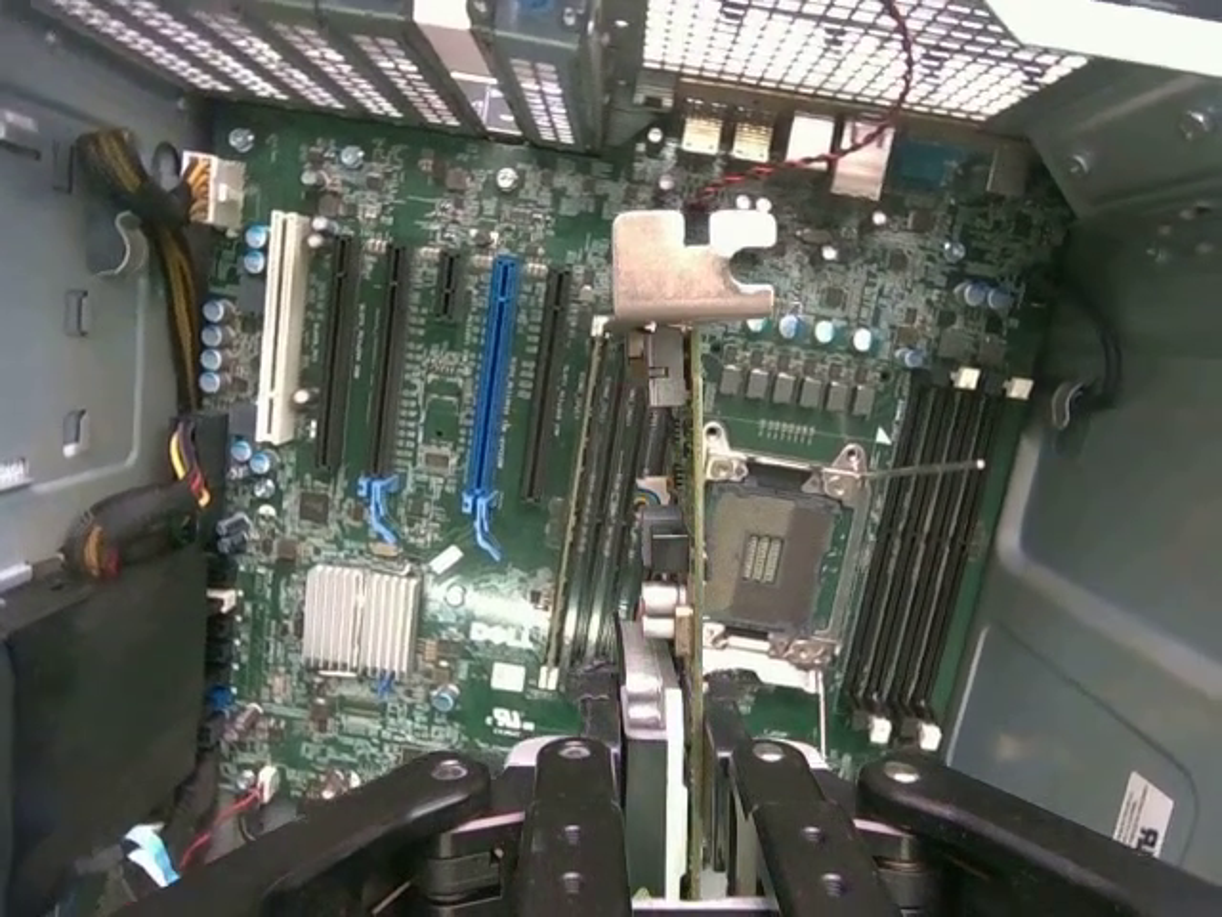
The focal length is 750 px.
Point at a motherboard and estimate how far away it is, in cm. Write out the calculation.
Pixel: (455, 449)
Edges: (232, 449), (1003, 483)
Apparent span = sqrt((1003 - 232)^2 + (483 - 449)^2) = 772 px
Actual span ≈ 30.5 cm
Depth = focal length * actual span / apparent span = 750 * 30.5 / 772 = 29.6 cm
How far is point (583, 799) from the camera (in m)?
0.09
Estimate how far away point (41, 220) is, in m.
0.21
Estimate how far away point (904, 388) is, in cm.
29.2
